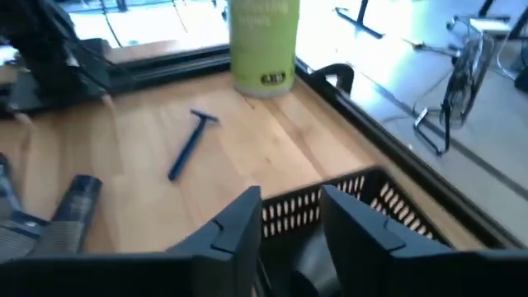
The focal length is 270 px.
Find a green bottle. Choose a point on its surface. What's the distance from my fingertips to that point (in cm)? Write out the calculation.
Where the fingertips would meet: pixel (295, 194), depth ≈ 10.9 cm
Green bottle: pixel (262, 19), depth ≈ 33.9 cm
Forward = object depth − fingertip depth = 33.9 − 10.9 = 23.0 cm
Right of the fingertips ≈ -1.9 cm
Down from the fingertips ≈ -18.3 cm
Straight-line distance = √(forward² + right² + down²) = √(23.0² + (-1.9)² + (-18.3)²) = 29.5 cm
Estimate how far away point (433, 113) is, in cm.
181.8
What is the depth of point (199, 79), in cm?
45.5
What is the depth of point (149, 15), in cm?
264.2
